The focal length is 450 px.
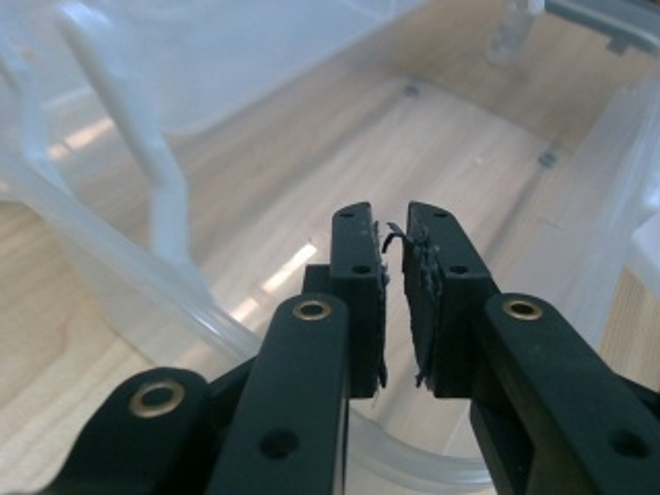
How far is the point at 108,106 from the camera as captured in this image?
103 millimetres

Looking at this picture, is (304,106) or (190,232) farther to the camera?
(304,106)

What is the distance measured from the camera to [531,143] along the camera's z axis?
1.101 ft

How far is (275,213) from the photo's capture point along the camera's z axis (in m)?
0.263

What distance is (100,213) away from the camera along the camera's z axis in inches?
9.86

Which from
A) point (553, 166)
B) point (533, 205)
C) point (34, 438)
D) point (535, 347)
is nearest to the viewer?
point (535, 347)

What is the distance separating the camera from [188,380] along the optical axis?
0.064 metres

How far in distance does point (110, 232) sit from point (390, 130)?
9.76 inches

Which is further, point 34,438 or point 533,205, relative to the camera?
point 533,205

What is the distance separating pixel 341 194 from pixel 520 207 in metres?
0.119

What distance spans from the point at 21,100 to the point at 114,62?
57mm

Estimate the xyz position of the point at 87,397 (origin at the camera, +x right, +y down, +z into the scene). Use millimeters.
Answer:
(-99, 62, 189)

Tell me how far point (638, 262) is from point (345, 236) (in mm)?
136

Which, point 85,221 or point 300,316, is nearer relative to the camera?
point 300,316

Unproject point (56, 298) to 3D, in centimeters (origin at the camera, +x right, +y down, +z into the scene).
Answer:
(-12.7, 2.4, 21.6)

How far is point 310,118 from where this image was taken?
0.326 meters

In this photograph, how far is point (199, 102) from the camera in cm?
32.2

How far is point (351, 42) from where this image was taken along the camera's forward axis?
0.408 metres

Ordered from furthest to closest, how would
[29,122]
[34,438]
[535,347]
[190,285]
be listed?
[34,438]
[29,122]
[190,285]
[535,347]

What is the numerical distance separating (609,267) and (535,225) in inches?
6.07

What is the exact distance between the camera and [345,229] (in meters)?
0.104

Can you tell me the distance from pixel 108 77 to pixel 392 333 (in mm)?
168

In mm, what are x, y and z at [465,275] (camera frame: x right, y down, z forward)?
(25, 5, 82)
